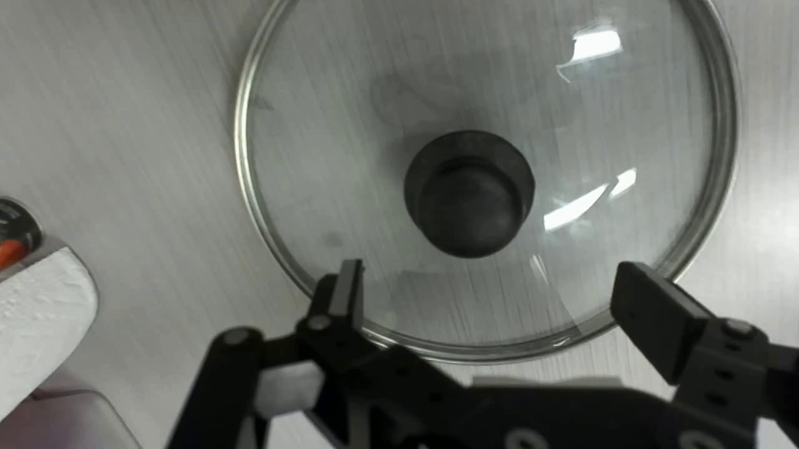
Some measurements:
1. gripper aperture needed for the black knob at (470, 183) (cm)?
Probably around 5.9 centimeters.
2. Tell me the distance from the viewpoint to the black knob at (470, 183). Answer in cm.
Its depth is about 19.7 centimeters.
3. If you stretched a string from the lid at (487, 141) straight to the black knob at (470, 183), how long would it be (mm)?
Best guess: 24 millimeters.
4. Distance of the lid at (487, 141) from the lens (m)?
I'd estimate 0.207 meters.
